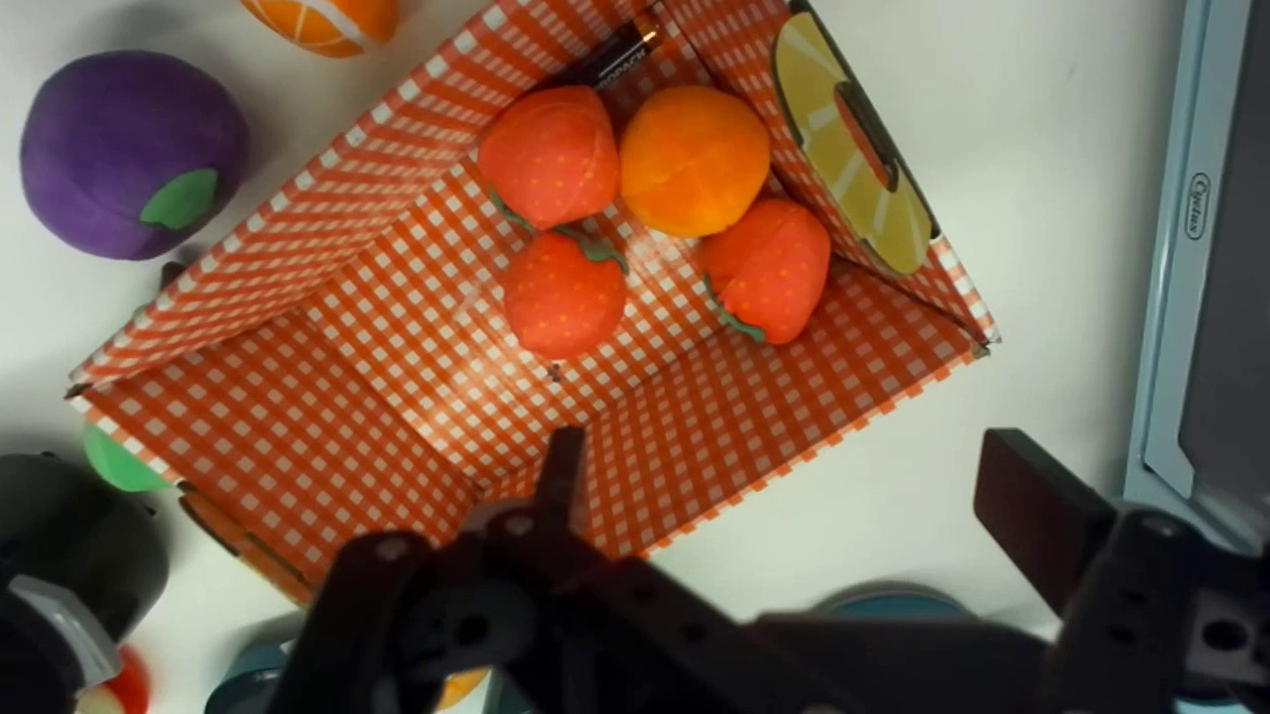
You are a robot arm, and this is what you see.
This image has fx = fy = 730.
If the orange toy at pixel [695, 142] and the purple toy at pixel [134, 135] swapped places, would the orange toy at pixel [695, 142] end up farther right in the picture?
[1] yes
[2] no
[2]
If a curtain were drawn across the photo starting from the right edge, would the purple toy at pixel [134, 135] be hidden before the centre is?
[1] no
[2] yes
[1]
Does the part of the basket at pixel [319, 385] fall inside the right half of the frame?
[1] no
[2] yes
[1]
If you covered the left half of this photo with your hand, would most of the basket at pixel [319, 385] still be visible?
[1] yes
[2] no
[2]
